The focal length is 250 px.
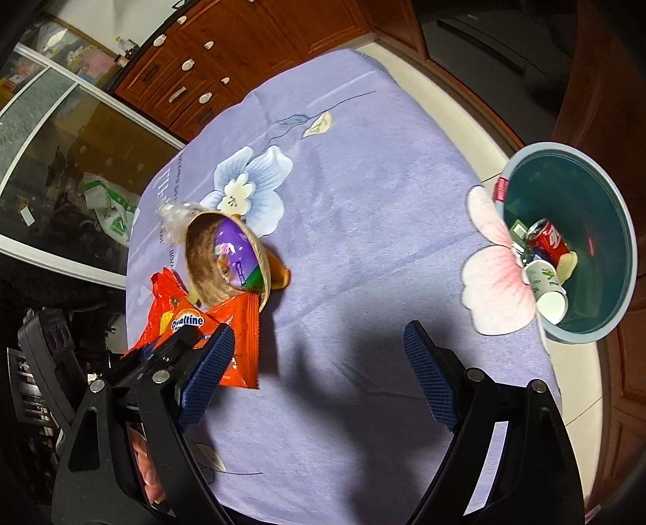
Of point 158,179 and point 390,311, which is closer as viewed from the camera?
point 390,311

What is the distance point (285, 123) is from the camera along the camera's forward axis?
11.44 inches

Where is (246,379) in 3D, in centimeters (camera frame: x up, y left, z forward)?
(-8.6, 5.3, 16.1)

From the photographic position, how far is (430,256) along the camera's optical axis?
0.583ft

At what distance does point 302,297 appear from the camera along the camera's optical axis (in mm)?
219

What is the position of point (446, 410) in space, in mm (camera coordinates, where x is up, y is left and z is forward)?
(-49, -42, 63)

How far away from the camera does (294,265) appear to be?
231 mm

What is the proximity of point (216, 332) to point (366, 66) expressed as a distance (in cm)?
36.3

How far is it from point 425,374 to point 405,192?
0.515ft

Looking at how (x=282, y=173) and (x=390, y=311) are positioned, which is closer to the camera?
(x=390, y=311)

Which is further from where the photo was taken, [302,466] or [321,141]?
[321,141]

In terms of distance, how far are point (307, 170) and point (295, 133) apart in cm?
6.6

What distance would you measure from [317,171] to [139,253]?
401mm

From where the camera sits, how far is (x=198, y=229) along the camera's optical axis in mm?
210

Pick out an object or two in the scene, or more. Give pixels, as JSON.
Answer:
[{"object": "paper cup", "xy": [547, 291]}, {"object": "teal trash bin", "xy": [622, 226]}, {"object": "red can", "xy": [547, 240]}]

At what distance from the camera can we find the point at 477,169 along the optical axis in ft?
2.035

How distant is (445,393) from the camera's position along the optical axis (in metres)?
0.066

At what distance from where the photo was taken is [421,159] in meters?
0.198
